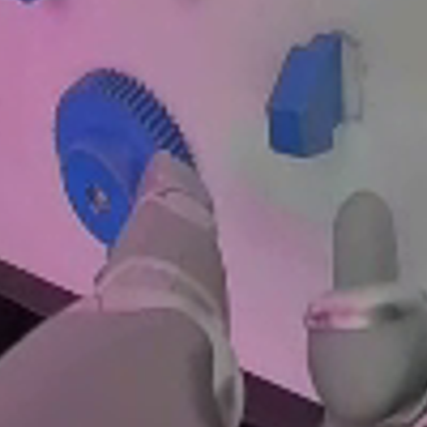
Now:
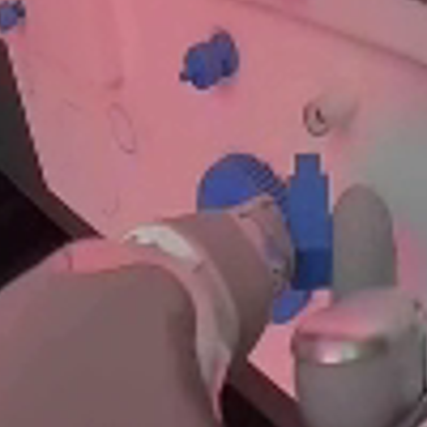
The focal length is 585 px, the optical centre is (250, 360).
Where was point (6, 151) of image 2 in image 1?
out of view
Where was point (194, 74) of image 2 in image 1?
out of view
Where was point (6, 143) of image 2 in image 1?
out of view
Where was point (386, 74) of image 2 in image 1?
out of view
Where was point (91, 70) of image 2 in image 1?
out of view
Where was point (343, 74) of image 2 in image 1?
out of view
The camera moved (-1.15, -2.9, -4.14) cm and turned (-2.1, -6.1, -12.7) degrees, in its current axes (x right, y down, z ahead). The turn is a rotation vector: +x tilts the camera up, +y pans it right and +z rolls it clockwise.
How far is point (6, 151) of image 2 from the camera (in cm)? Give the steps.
Match in image 1: out of view, so can't triangulate
Depth by eye ≈ 45.3 cm
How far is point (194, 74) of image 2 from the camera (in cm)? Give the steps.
Match in image 1: out of view, so can't triangulate
Depth by eye ≈ 20.4 cm
